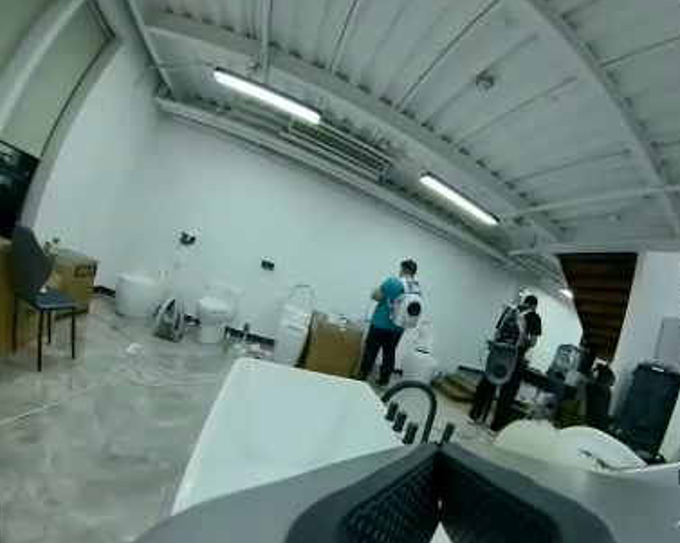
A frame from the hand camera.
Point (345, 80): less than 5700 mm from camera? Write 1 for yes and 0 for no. 1
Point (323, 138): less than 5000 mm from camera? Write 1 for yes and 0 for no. 1
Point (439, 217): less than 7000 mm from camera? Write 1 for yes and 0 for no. 1
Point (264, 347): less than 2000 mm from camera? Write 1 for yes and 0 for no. 0
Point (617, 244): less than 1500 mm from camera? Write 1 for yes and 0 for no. 0
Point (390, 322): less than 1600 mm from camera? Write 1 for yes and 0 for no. 0
